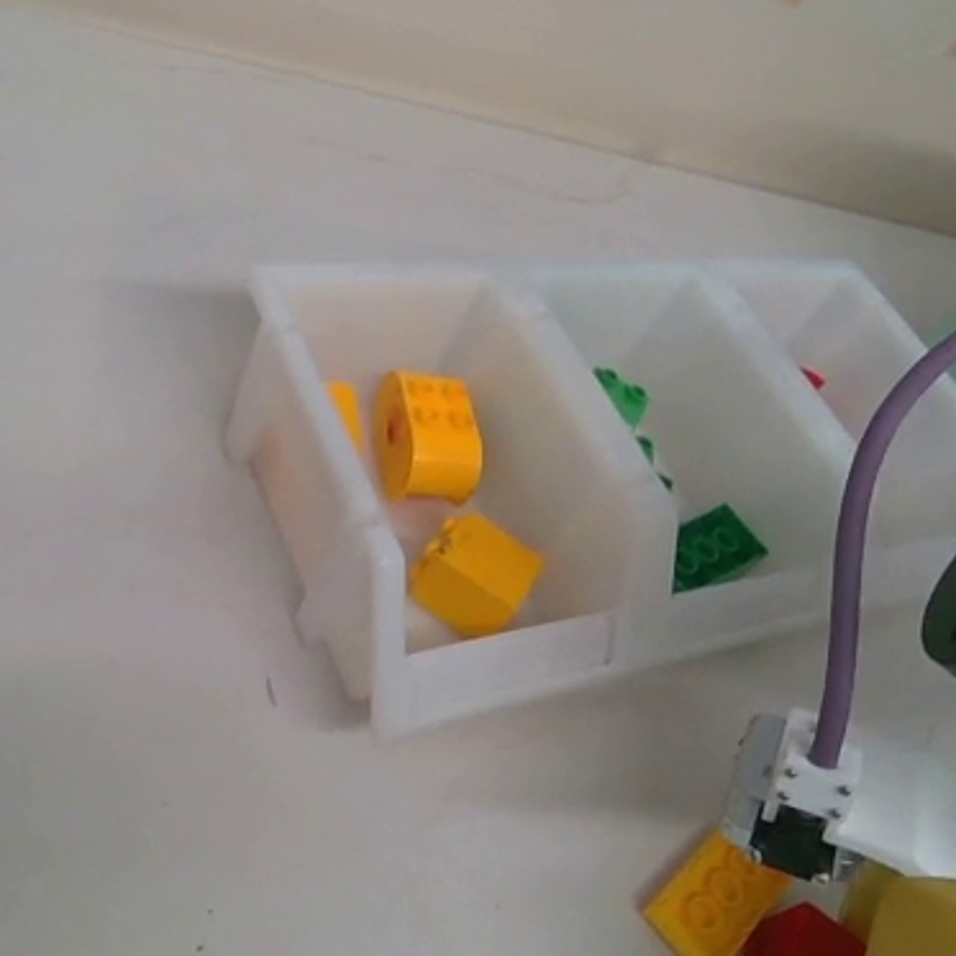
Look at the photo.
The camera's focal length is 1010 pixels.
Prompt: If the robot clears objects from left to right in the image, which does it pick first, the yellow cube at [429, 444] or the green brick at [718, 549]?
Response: the yellow cube

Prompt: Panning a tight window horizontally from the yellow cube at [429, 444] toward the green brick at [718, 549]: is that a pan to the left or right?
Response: right

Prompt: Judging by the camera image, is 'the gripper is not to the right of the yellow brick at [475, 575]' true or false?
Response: true

